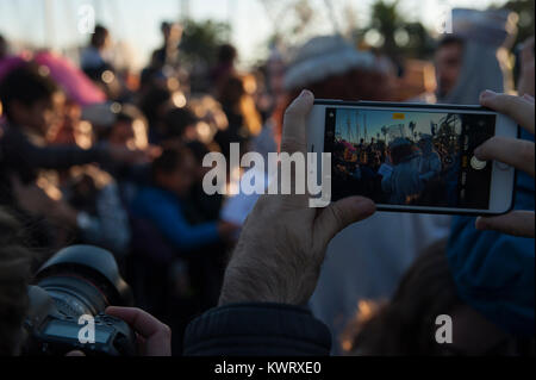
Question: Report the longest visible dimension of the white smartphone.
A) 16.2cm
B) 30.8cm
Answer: A) 16.2cm

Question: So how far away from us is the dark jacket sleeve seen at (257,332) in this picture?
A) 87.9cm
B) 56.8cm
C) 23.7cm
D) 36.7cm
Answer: B) 56.8cm

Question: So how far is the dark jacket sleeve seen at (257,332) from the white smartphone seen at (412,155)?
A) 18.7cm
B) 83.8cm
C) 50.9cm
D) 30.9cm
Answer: A) 18.7cm

